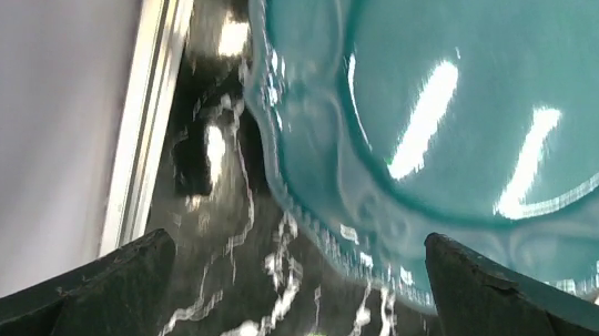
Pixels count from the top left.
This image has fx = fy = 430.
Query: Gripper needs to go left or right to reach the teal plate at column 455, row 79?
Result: Right.
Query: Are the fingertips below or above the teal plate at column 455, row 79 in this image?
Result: Below.
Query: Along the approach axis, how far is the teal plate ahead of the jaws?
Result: 0.060 metres.
